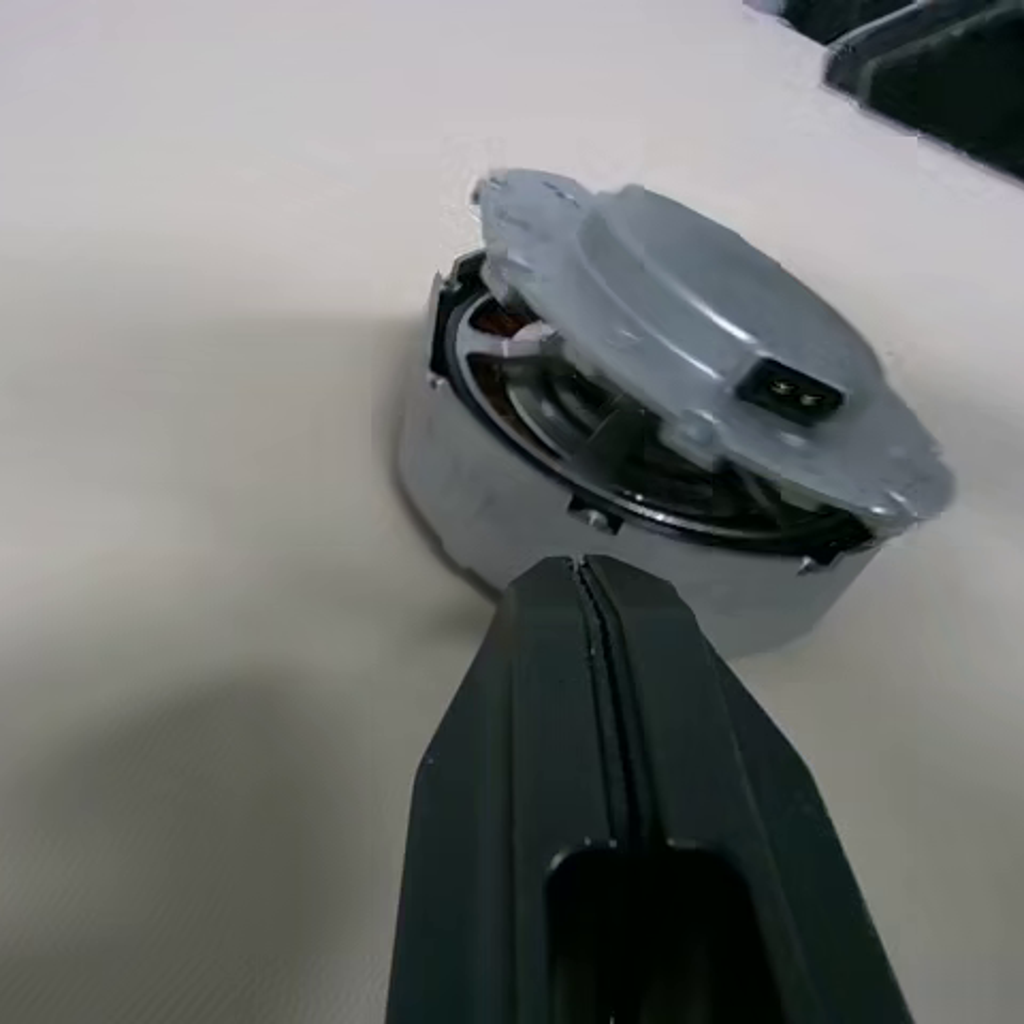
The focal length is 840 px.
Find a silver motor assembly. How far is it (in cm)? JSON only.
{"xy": [632, 393], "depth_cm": 11.3}
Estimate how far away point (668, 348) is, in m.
0.116
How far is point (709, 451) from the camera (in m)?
0.112
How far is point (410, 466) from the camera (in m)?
0.141
